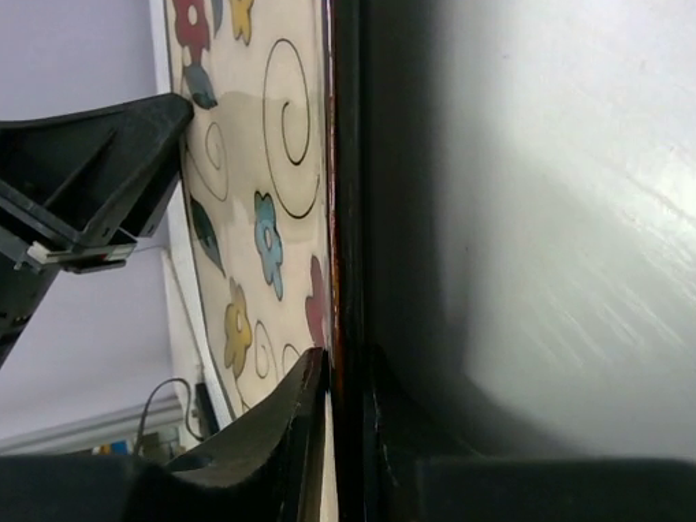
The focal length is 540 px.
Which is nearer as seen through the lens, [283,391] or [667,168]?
[667,168]

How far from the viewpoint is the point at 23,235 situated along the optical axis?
0.806 ft

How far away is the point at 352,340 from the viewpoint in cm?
12.2

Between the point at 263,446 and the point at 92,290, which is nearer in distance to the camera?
the point at 263,446

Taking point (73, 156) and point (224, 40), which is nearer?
point (224, 40)

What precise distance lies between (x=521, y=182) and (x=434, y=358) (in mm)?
50

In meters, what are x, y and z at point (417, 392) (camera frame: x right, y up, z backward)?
(0.017, -0.033, -0.132)

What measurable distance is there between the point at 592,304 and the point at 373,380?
0.050 metres

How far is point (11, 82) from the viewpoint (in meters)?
0.481

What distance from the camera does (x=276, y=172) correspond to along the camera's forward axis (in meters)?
0.176

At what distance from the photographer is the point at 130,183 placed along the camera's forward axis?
10.09 inches

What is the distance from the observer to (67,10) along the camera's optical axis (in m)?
0.461

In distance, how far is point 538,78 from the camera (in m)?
0.082

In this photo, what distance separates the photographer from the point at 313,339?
0.542 ft

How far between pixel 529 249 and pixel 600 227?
0.60 inches

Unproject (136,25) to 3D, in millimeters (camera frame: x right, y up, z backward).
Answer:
(-185, 205, -483)

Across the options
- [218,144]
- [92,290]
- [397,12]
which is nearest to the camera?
[397,12]

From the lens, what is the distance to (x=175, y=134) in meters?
0.262

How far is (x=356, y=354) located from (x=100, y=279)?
60.6cm

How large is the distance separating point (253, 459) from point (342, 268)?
5.8cm

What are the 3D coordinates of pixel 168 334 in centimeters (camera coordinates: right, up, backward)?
(-24.7, -10.2, -75.2)

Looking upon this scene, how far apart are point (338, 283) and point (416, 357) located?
0.027m

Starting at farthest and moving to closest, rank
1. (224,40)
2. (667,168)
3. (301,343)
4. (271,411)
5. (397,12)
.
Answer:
(224,40) → (301,343) → (397,12) → (271,411) → (667,168)
